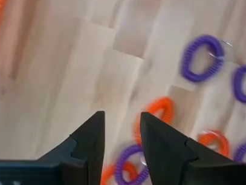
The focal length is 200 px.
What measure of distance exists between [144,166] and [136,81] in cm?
10.5

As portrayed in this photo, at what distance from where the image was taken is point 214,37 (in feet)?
0.79

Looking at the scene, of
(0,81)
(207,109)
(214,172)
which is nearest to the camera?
(214,172)

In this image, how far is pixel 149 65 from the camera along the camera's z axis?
0.768ft

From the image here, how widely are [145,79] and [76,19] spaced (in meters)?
0.10

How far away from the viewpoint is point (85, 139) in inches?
2.77

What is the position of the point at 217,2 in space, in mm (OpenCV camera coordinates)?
(111, -106, 237)

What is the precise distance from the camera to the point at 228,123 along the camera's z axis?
0.838ft

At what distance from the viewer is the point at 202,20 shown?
23.7cm

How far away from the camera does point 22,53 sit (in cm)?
21.3

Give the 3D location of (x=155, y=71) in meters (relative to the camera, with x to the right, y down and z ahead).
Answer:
(0.038, -0.025, 0.236)

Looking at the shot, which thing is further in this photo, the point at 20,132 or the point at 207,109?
the point at 207,109

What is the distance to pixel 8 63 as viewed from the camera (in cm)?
21.2

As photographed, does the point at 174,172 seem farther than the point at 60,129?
No

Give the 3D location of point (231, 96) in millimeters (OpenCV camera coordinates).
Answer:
(134, 5, 252)

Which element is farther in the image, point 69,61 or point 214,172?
point 69,61

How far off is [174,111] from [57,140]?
0.476 ft

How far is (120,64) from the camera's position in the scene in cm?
22.9

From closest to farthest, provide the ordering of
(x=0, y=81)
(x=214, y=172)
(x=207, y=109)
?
1. (x=214, y=172)
2. (x=0, y=81)
3. (x=207, y=109)

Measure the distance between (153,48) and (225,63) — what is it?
0.298ft

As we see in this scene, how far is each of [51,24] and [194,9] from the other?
0.550 feet

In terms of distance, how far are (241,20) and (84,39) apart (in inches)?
7.43

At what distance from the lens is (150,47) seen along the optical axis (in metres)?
0.23
